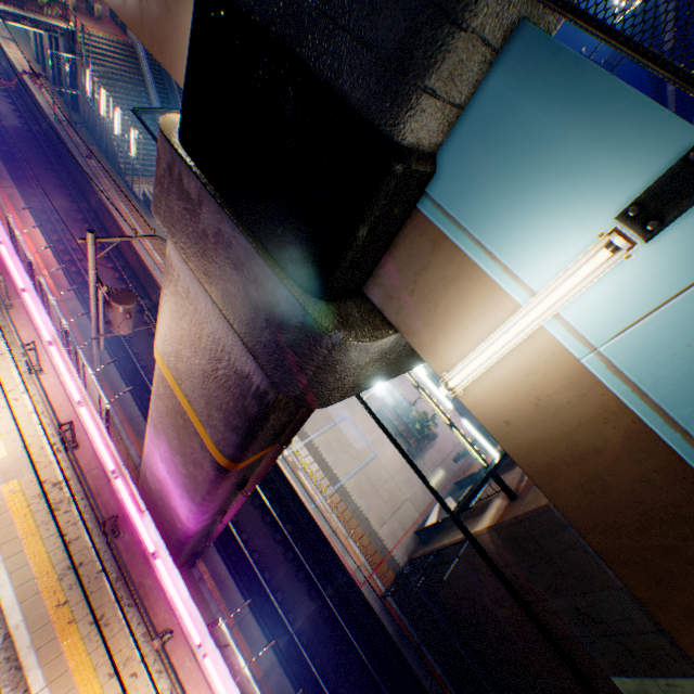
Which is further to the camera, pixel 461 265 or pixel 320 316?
pixel 320 316

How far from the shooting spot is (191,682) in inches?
286

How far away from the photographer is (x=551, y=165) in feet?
8.27

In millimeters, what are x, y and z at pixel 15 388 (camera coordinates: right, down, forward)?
(-9539, 1202, 9992)

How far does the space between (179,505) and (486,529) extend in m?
12.1

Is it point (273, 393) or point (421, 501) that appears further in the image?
point (421, 501)

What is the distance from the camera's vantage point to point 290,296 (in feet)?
12.0

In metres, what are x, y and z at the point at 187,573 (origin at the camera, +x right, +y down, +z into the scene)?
(-6.43, 9.09, 13.95)

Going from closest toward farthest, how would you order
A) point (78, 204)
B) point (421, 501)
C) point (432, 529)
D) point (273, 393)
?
point (273, 393)
point (432, 529)
point (421, 501)
point (78, 204)

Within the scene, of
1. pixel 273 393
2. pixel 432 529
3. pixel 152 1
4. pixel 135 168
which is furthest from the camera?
pixel 135 168

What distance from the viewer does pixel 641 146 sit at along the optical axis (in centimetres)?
219

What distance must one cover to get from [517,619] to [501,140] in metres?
18.9

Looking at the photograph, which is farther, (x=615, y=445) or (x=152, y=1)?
(x=152, y=1)

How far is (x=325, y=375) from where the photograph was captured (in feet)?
13.0

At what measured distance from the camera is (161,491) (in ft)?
34.5

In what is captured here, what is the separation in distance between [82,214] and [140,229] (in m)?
4.35

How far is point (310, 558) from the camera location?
57.3 feet

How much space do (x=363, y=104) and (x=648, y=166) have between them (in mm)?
1972

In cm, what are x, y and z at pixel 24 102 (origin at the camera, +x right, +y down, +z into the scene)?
(-2779, -2106, 2989)

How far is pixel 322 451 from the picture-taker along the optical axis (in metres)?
20.1

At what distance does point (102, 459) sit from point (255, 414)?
7.30 meters

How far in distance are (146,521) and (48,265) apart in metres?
18.2

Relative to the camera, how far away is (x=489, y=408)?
3.40 meters
